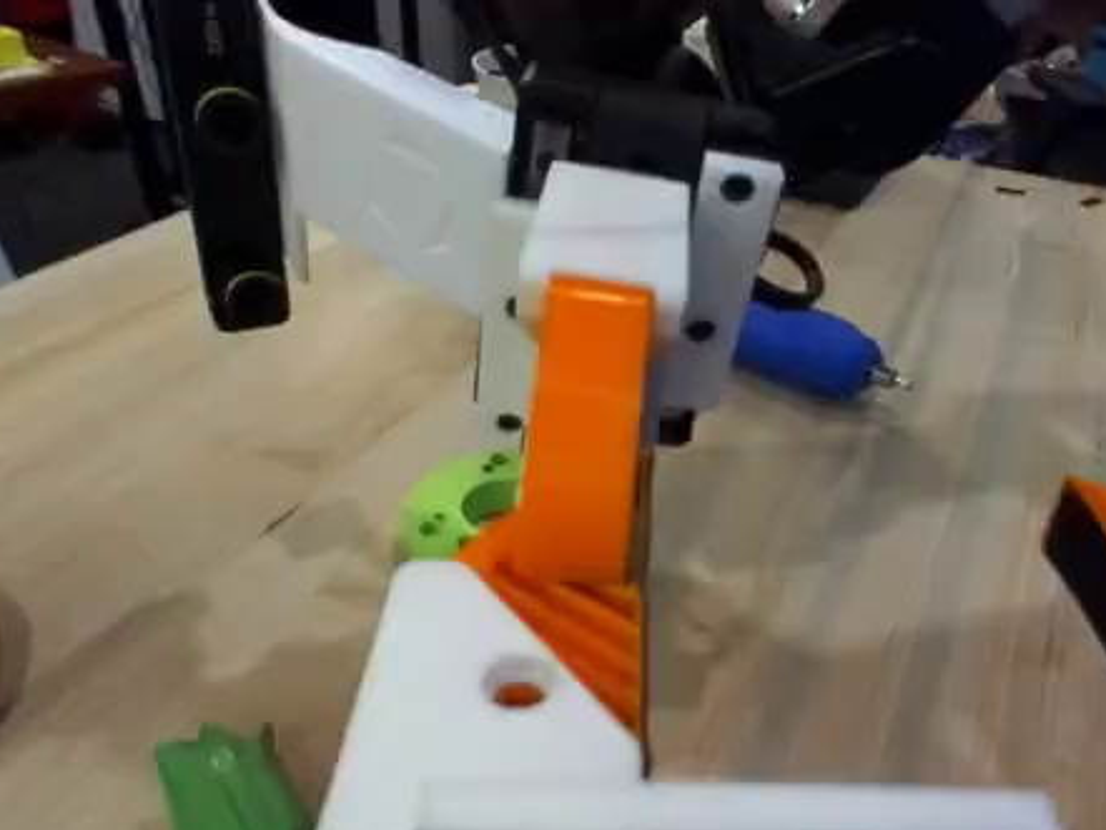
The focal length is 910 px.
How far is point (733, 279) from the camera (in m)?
0.22
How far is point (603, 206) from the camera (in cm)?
19.2
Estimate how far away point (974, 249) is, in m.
0.73
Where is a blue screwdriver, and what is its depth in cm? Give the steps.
Pixel: (803, 349)
Opposite edges: (814, 395), (836, 318)
Size in the image = √((836 − 814)² + (395 − 318)²) = 80 px
Physical size ≈ 4.5 cm
Depth = focal length × physical size / size in the image = 910 × 4.5 / 80 = 51.2 cm
